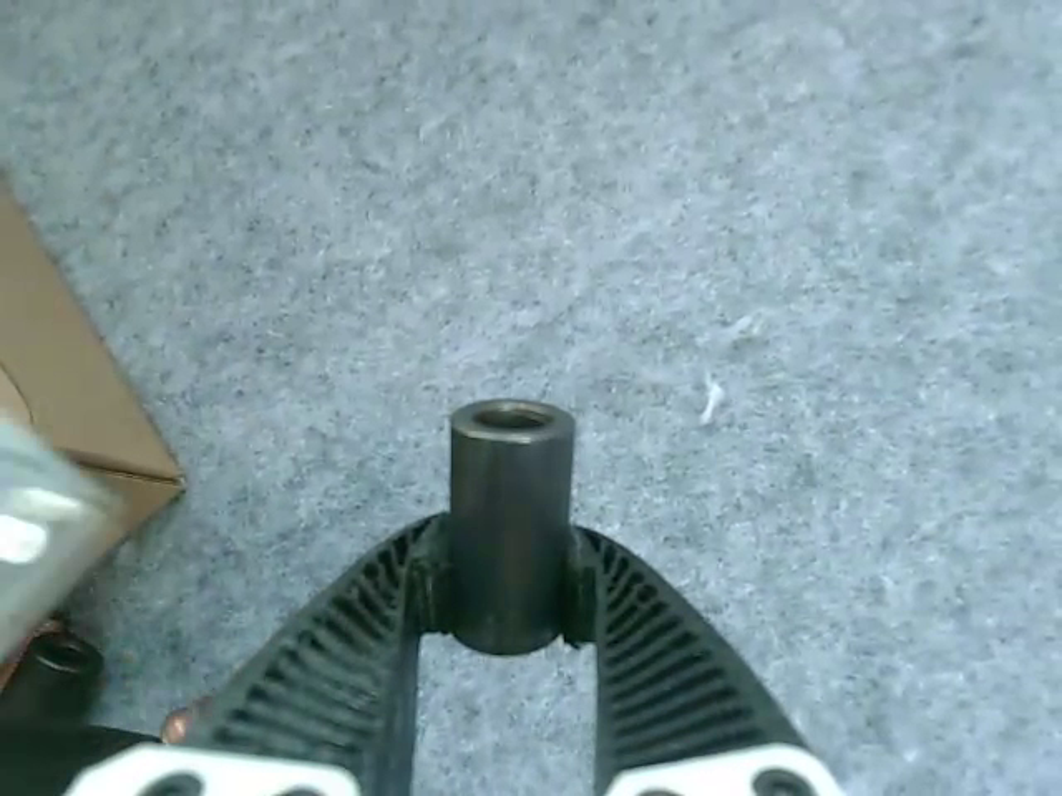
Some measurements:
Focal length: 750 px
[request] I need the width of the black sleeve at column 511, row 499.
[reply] 0.018m
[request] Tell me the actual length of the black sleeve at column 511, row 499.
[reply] 0.039m
